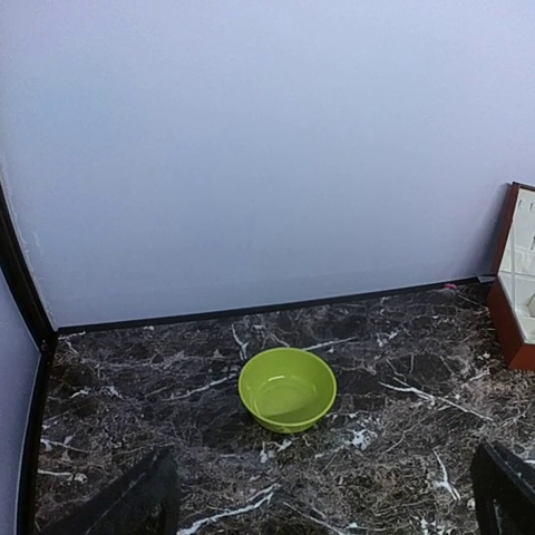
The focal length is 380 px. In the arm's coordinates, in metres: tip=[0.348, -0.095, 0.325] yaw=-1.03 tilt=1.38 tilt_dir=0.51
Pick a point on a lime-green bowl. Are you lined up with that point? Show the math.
Lime-green bowl: at (287, 383)
Going straight down, the gripper lands: below the picture
Offset right in the picture ≈ -0.011 m
Offset up in the picture ≈ 0.258 m
Picture right, in the arm's axes = (cos(yaw), sin(yaw)) = (cos(-1.03), sin(-1.03)) = (0.515, -0.857)
Picture up, in the arm's axes = (-sin(yaw), cos(yaw)) = (0.857, 0.515)
Move = offset right × picture right + offset up × picture up = -0.011 × (0.515, -0.857) + 0.258 × (0.857, 0.515) = (0.215, 0.142) m
Target = tip + move = (0.348, -0.095) + (0.215, 0.142) = (0.563, 0.047) m
Length of the move = √(0.215² + 0.142²) = 0.258 m
Lined up (within 0.02 m)? 0.258 ≥ 0.02, so no
